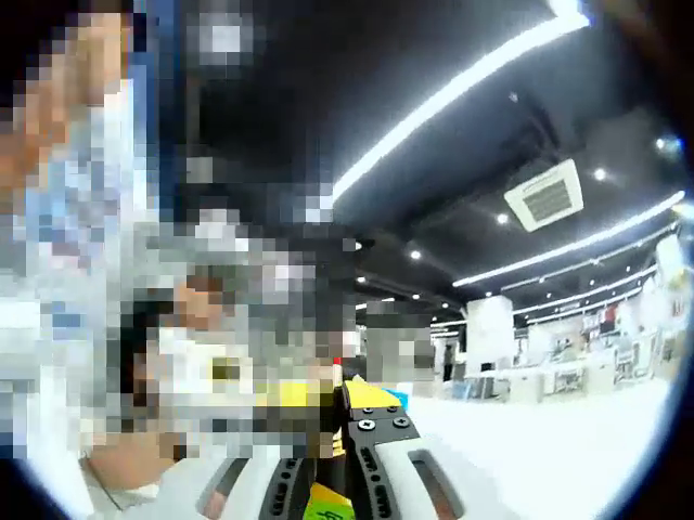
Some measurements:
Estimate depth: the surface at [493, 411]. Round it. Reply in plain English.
Roughly 29 in.

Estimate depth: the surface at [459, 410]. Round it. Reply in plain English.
Roughly 34 in.

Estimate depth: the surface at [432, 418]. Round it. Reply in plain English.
Roughly 30 in.

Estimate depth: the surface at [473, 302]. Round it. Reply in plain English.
Roughly 227 in.

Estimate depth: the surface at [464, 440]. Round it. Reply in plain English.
Roughly 18 in.

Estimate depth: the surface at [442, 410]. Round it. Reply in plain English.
Roughly 35 in.

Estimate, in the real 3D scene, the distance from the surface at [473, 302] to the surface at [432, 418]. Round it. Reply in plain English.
They're about 242 in apart.

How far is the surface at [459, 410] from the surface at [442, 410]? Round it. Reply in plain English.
Approximately 3 in.

